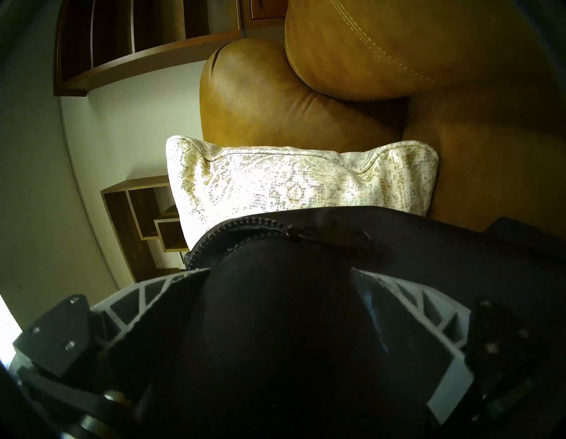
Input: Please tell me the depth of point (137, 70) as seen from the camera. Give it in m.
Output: About 1.221 m.
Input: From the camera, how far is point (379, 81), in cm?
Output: About 21.4 cm.
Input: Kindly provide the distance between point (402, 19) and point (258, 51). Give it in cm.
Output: About 45.7 cm.
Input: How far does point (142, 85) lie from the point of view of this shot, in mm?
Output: About 1351 mm.
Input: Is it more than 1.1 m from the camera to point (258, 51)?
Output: No.
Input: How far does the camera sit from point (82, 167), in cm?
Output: About 155.2 cm.
